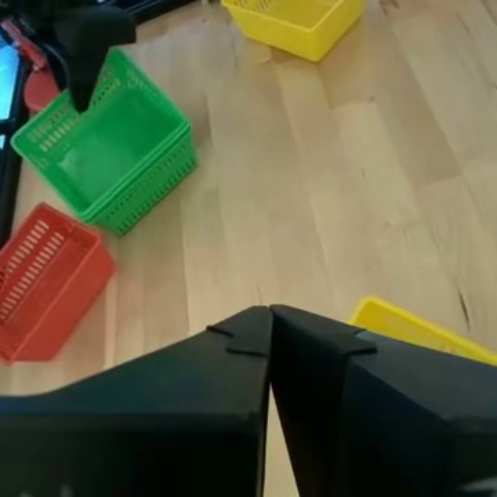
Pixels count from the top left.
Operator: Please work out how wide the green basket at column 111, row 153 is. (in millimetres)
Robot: 165 millimetres
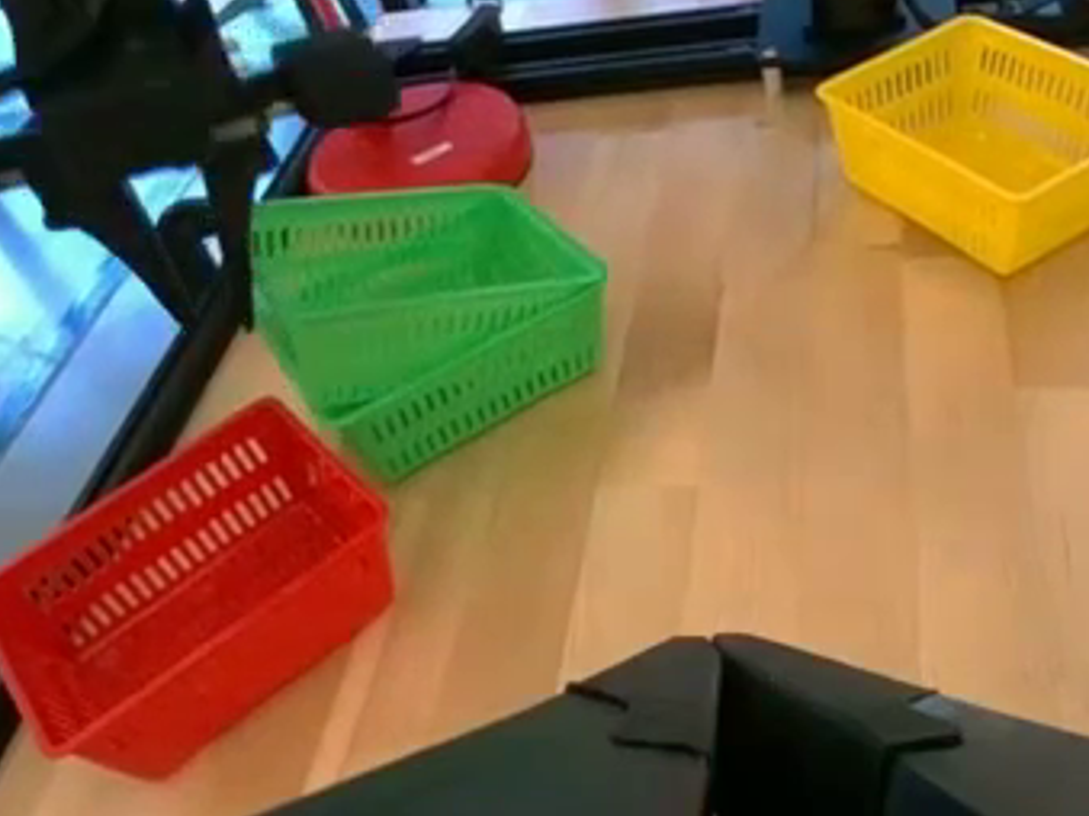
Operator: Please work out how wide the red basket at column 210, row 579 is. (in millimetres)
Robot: 157 millimetres
